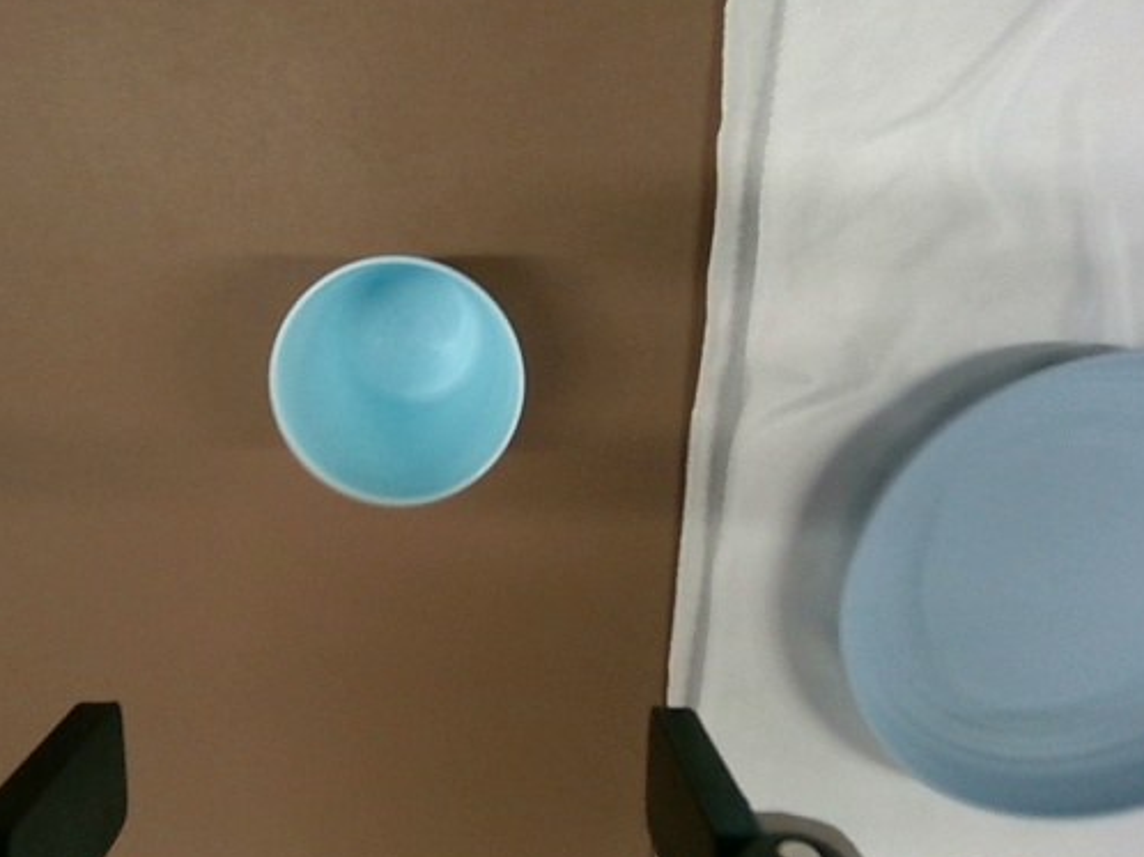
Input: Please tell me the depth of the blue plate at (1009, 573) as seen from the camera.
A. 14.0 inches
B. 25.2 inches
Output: A.
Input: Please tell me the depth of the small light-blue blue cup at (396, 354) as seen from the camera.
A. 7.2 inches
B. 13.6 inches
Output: B.
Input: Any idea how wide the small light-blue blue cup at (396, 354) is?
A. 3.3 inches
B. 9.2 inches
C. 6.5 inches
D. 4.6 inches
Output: A.
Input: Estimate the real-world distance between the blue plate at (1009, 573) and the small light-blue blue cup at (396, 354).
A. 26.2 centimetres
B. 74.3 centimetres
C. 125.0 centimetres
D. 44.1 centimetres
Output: A.
